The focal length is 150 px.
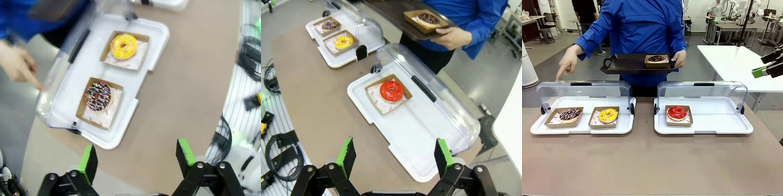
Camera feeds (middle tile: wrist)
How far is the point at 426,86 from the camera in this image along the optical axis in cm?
40.3

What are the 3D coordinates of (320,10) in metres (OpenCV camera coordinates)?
(-1.369, -1.721, 2.203)

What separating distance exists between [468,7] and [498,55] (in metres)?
2.922

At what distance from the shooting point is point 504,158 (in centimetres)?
69.9

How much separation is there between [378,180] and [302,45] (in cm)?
74.4

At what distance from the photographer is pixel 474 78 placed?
204.3 cm

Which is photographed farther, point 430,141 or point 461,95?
point 461,95

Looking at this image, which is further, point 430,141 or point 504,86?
point 504,86

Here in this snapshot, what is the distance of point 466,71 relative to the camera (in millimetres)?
2072

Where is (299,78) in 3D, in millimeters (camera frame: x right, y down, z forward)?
(-413, -103, 566)

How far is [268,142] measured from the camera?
0.524 meters

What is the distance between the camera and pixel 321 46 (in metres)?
0.633

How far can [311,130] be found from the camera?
47.9cm

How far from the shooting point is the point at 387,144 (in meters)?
0.502

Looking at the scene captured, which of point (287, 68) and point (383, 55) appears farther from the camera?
point (287, 68)

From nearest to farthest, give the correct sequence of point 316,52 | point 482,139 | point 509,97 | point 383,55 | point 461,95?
point 383,55 < point 316,52 < point 509,97 < point 482,139 < point 461,95

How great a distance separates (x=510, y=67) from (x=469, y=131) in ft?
10.855

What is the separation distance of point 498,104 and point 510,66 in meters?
1.384

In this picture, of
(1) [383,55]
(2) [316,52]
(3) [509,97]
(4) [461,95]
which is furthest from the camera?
(4) [461,95]

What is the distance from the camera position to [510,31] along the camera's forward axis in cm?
306.0

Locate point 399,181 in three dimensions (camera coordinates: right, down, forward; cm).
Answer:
(2.7, 27.1, 44.7)

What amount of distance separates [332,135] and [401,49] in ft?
1.259

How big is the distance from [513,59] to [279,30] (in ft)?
16.854
